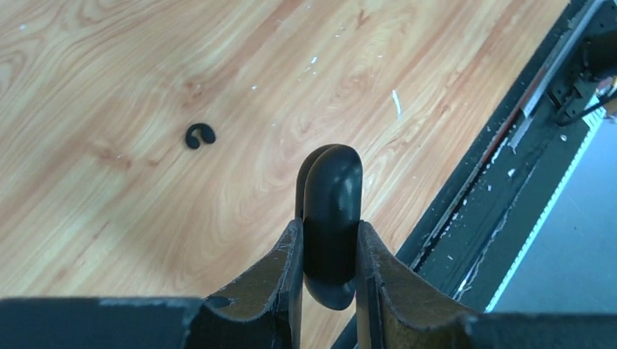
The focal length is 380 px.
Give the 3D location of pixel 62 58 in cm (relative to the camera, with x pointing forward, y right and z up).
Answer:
(32.2, -20.0, 9.4)

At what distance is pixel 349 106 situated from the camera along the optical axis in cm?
40.6

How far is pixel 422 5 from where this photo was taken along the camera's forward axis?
436mm

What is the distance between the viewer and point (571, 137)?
515 mm

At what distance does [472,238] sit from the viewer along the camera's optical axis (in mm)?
461

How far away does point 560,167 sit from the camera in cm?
50.9

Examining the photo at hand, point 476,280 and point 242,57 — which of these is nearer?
point 242,57

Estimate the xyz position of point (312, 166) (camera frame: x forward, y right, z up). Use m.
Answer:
(0.143, 0.002, 0.003)

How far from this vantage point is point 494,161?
474 millimetres

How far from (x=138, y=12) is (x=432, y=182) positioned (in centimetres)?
34.7

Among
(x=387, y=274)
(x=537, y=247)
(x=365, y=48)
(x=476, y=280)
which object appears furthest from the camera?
(x=537, y=247)

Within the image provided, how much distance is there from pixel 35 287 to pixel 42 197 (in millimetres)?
73

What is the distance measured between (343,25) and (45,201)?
32.1 centimetres

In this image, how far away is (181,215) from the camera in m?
0.351

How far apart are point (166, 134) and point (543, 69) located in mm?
493

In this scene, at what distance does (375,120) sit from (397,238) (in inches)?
5.40

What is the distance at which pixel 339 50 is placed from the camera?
1.318 ft

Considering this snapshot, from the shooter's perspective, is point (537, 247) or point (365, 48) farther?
point (537, 247)

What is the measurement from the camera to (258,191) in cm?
37.4

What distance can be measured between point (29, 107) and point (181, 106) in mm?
114

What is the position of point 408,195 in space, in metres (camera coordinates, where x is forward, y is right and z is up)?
(0.430, 0.116, -0.024)

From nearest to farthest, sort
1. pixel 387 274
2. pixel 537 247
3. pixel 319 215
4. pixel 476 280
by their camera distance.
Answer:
1. pixel 387 274
2. pixel 319 215
3. pixel 476 280
4. pixel 537 247

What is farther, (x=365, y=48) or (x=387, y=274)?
(x=365, y=48)
